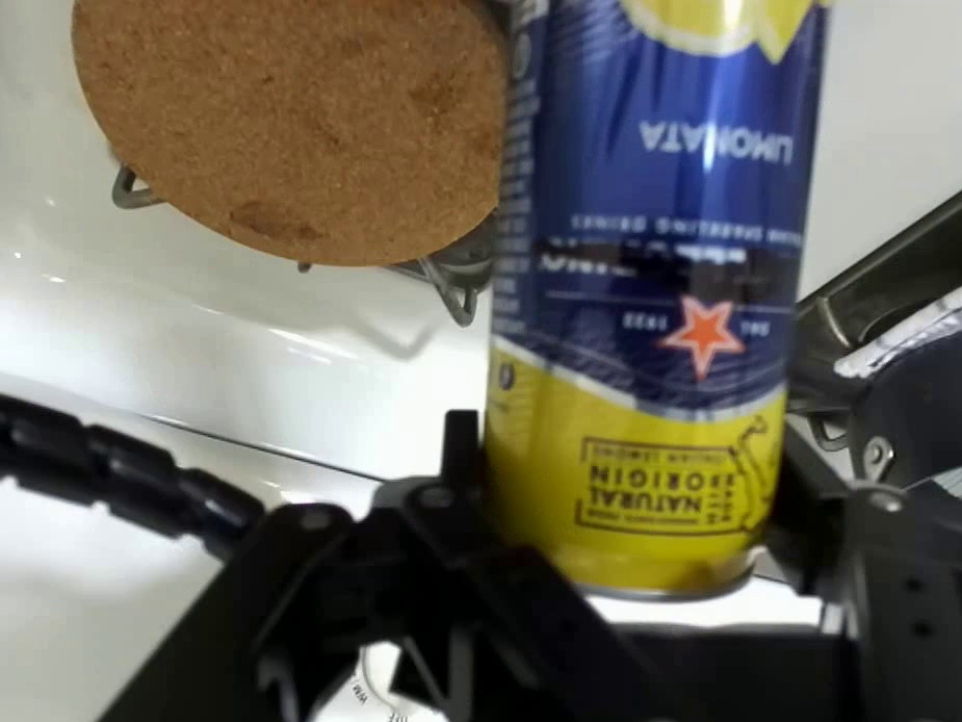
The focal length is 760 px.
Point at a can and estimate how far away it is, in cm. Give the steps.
Pixel: (661, 89)
Edge pixels: (493, 282), (793, 303)
Apparent size = sqrt((793 - 493)**2 + (303 - 282)**2) = 301 px
Actual size ~ 5.1 cm
Depth = focal length * actual size / apparent size = 760 * 5.1 / 301 = 12.9 cm
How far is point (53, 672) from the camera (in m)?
0.355
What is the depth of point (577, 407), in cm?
12.7
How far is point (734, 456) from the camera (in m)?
0.127
